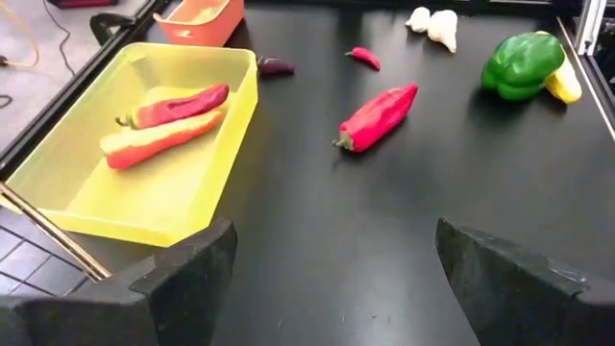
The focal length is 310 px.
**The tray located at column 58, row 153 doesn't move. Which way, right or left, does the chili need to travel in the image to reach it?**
left

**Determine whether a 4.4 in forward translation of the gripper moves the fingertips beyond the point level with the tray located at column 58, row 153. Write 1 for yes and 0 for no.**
0

